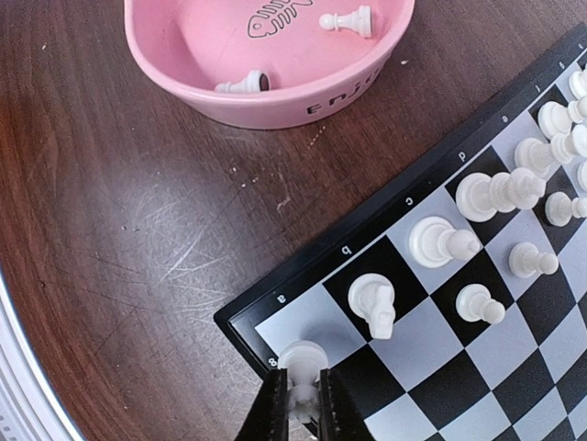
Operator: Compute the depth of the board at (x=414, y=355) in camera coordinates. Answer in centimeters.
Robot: 11.6 cm.
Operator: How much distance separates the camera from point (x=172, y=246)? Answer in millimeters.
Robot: 140 mm.
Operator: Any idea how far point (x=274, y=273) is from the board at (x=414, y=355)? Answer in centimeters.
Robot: 6.8 cm.
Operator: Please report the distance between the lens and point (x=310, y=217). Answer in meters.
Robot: 0.137 m.
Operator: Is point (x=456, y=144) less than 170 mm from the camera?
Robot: Yes.
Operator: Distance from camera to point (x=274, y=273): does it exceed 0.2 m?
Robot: No.
